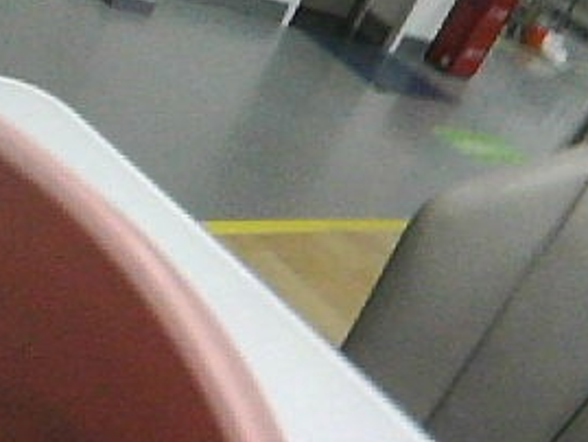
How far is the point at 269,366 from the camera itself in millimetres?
649

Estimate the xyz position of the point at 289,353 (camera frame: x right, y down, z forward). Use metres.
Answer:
(-0.003, 0.084, 0.679)

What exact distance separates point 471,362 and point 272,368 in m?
0.53

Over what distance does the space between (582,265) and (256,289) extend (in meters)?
0.49

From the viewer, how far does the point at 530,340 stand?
1122mm

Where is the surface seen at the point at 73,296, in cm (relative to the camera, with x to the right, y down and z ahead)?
(-2.7, 0.9, 12.9)

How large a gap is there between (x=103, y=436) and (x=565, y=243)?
3.350 feet

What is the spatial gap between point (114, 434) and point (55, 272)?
2.5cm

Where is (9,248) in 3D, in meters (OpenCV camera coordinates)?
(-0.034, 0.003, 0.129)

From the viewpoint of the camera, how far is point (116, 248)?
10.1 centimetres

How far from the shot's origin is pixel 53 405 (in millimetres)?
144

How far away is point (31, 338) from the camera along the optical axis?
0.455ft

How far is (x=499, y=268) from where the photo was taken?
110.8cm

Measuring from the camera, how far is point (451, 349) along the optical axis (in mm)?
1127

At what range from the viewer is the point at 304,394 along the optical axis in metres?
0.64

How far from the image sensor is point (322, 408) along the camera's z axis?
2.097 ft
